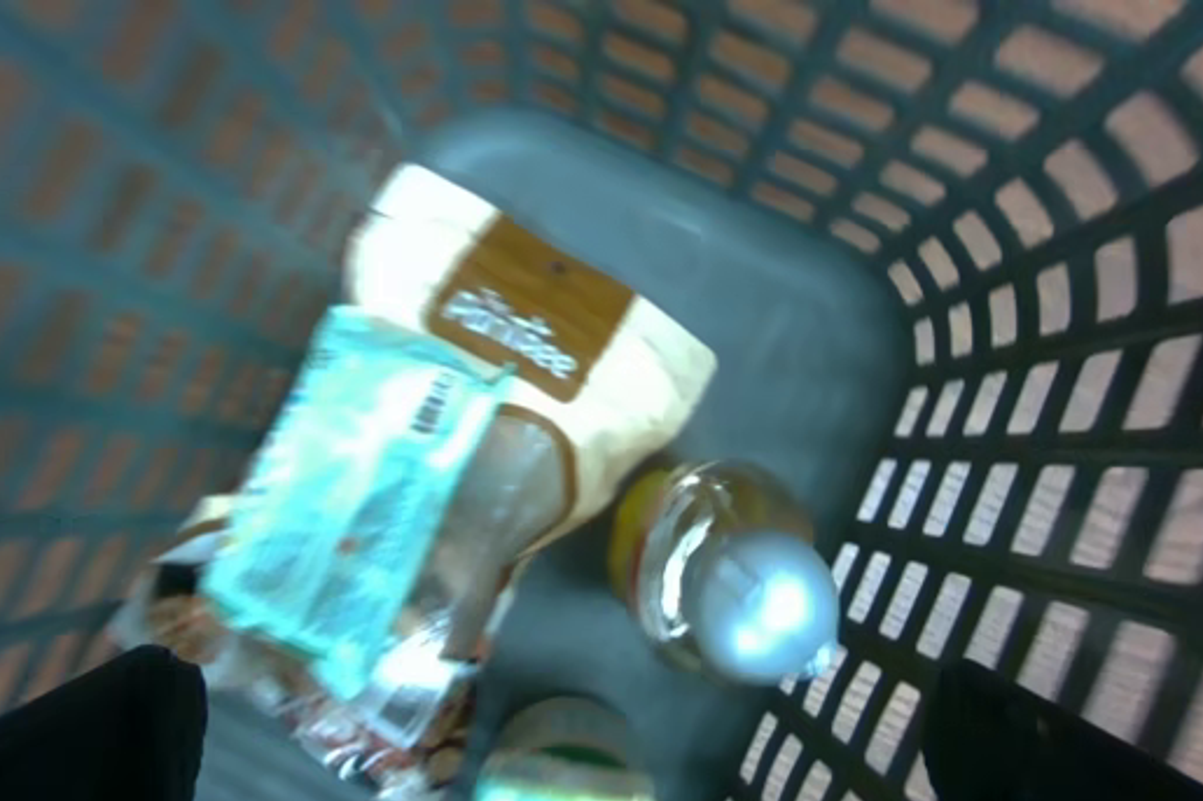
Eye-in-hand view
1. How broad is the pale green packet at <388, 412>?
~0.074 m.
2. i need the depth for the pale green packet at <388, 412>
~0.277 m.
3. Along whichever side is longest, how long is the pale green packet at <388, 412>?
~0.120 m.
